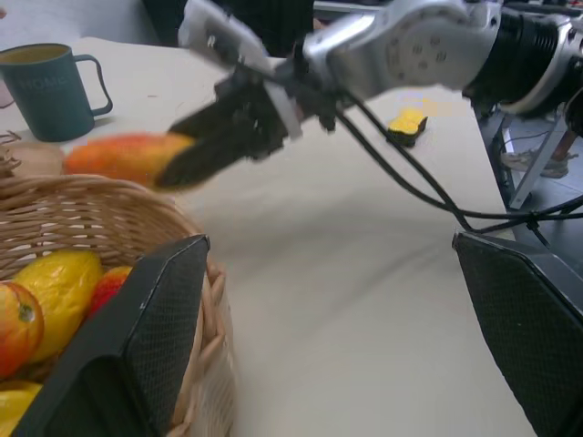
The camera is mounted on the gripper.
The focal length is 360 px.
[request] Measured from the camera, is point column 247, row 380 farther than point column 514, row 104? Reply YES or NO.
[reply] NO
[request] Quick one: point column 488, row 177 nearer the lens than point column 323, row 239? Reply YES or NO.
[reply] NO
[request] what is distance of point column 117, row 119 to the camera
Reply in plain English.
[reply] 498 mm from the camera.
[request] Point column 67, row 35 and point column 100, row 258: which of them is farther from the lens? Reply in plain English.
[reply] Farther: point column 67, row 35
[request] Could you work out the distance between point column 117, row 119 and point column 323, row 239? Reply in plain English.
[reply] About 363 mm, straight-line.
